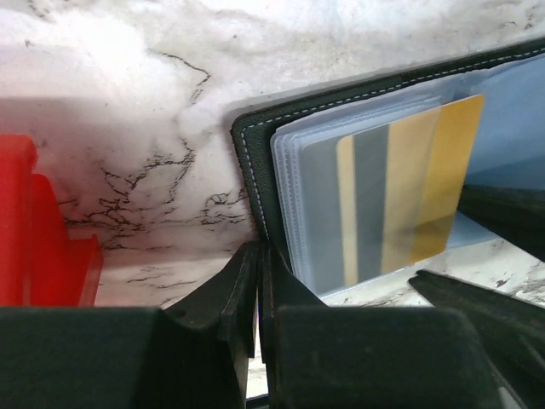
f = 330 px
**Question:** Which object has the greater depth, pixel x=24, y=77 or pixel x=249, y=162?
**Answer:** pixel x=249, y=162

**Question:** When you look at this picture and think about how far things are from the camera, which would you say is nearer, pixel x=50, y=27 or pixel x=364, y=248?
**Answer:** pixel x=50, y=27

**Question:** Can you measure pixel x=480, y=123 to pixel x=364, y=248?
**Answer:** 6.6 centimeters

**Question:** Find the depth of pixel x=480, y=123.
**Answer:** 12.4 centimeters

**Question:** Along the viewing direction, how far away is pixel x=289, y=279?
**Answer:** 9.9 centimeters

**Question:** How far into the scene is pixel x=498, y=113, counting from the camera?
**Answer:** 12.3 centimeters

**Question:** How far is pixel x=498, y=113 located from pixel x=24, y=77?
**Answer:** 15.5 centimeters

